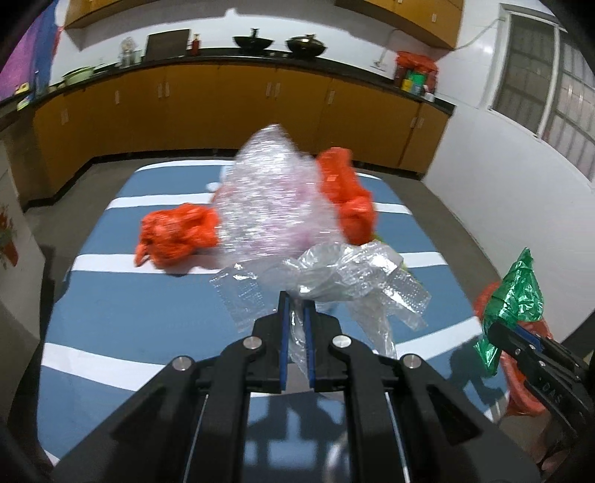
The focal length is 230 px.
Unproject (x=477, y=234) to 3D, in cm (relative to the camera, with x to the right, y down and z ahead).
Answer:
(140.5, -7.0, 135.9)

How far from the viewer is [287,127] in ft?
4.862

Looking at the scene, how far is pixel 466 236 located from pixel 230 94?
2001 millimetres

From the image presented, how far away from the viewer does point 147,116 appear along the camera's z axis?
1187 millimetres

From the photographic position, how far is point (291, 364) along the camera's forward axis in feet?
0.589

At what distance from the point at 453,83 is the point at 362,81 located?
1.019 m

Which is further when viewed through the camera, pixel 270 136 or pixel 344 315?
pixel 270 136

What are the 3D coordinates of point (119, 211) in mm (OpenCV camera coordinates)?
(-278, -50, 277)

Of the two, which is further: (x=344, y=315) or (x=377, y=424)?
(x=344, y=315)

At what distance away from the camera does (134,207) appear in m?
0.290

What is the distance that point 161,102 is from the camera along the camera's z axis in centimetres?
115.2

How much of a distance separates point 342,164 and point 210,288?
193 mm

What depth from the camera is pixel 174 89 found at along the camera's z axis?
1.115m

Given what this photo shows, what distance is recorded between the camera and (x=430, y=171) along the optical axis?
1.842 meters

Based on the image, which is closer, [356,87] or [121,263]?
[121,263]

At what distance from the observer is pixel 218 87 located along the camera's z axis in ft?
3.885

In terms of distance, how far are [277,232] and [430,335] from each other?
21.2 centimetres
